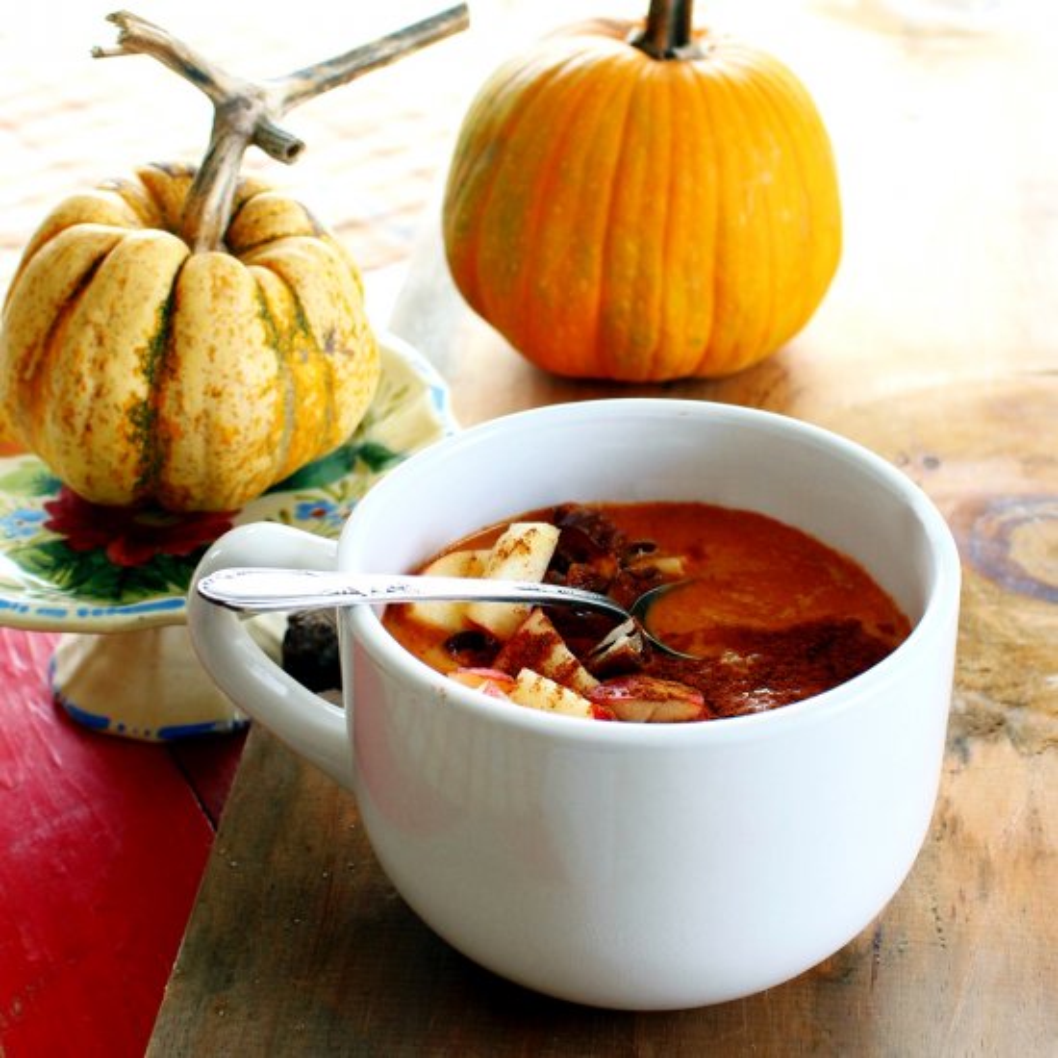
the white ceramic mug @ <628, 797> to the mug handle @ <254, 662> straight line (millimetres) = 99
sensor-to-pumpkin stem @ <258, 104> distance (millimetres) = 628
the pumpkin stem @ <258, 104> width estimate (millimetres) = 70
